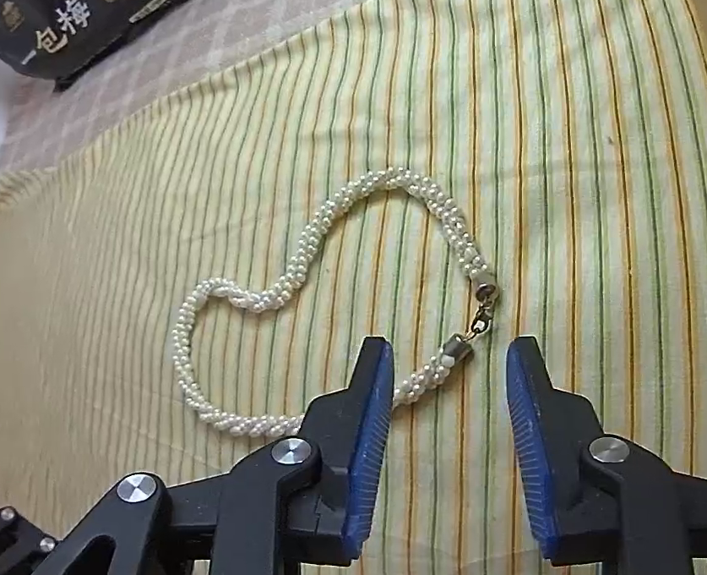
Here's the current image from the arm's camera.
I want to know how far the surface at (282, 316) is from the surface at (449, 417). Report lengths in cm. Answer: I get 8.2 cm.
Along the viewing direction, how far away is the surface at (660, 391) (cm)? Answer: The camera is 13.3 cm from the surface at (660, 391).
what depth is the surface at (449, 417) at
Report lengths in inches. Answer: About 6.6 in.
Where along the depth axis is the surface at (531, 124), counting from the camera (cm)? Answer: Close to 17.3 cm.
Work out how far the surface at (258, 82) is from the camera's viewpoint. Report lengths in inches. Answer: Around 10.4 in.
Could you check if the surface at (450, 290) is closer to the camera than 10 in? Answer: yep
